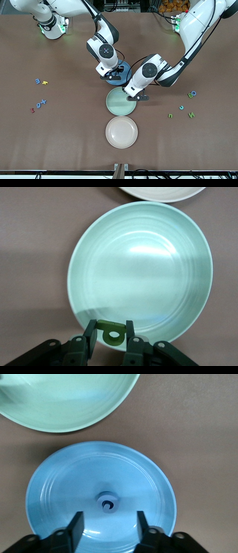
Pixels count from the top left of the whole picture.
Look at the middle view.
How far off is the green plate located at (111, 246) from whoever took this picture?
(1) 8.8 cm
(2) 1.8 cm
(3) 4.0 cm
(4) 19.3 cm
(4) 19.3 cm
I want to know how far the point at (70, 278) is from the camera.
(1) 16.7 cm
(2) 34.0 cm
(1) 16.7 cm
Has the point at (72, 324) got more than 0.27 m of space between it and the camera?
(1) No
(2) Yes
(1) No
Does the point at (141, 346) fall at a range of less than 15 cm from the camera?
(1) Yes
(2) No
(1) Yes
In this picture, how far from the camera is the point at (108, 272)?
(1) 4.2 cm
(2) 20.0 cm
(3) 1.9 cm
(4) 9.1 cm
(2) 20.0 cm
